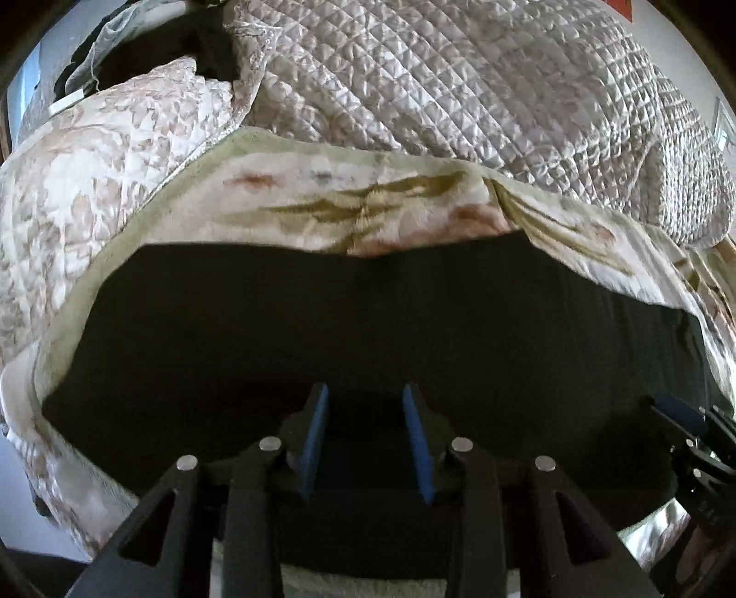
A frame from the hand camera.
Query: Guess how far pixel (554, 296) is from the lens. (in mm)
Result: 176
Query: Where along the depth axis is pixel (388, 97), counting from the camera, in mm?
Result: 345
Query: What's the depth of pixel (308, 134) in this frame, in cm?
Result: 39.4
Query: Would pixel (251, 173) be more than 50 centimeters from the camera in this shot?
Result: no
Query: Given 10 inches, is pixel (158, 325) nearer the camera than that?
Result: yes
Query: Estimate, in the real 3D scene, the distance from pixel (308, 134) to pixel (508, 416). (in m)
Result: 0.475
